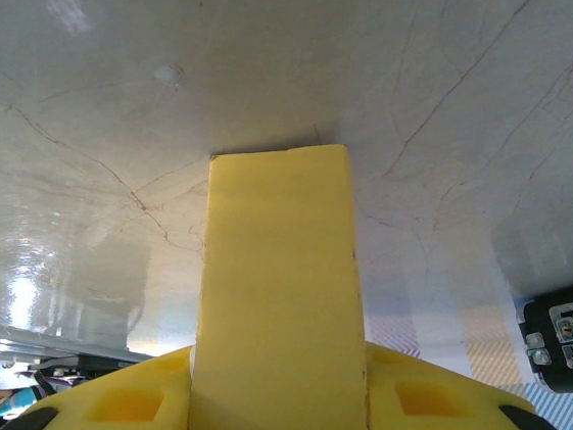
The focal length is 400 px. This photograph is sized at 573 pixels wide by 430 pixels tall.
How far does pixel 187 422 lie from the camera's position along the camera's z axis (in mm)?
72

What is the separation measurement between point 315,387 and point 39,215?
0.294 feet

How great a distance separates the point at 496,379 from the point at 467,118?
846mm

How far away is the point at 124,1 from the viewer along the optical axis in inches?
2.11

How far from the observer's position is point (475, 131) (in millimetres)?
92

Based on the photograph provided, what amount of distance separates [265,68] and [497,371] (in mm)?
883

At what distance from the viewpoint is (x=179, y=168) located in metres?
0.094

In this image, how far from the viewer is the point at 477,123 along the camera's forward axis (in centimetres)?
8.9

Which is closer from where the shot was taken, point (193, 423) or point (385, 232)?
point (193, 423)

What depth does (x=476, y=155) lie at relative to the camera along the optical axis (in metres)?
0.102

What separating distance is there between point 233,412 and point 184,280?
0.119 m

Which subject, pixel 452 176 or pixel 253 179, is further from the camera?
pixel 452 176

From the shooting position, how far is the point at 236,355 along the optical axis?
72 mm

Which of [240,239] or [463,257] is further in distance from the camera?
[463,257]

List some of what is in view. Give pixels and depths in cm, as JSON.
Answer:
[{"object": "paper box", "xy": [277, 302], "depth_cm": 7.5}]

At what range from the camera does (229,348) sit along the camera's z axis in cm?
7.3

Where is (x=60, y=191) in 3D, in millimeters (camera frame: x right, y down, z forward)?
(-57, -6, 99)

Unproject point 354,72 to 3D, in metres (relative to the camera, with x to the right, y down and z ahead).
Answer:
(0.012, -0.025, 0.071)
